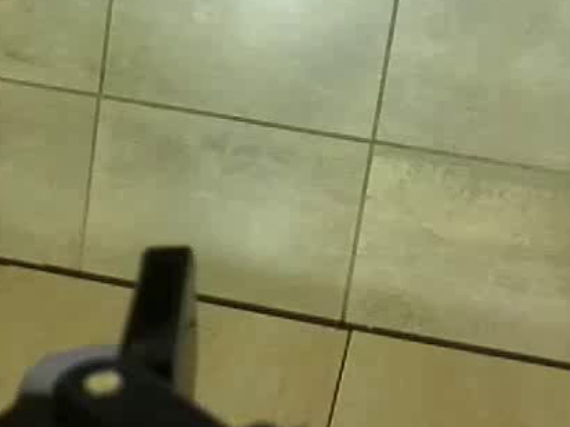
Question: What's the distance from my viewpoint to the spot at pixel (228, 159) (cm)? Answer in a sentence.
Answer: Seen from the camera, the spot at pixel (228, 159) lies at a depth of 126.4 cm.

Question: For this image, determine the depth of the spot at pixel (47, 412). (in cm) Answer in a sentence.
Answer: The camera is separated from the spot at pixel (47, 412) by 11.4 cm.

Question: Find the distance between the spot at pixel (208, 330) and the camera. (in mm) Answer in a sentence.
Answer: The z-distance from the camera to the spot at pixel (208, 330) is 1108 mm.

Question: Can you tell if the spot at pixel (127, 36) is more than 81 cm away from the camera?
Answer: yes

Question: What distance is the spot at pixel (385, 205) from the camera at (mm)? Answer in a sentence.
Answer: The range from the camera to the spot at pixel (385, 205) is 1252 mm.

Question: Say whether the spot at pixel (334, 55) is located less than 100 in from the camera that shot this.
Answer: yes

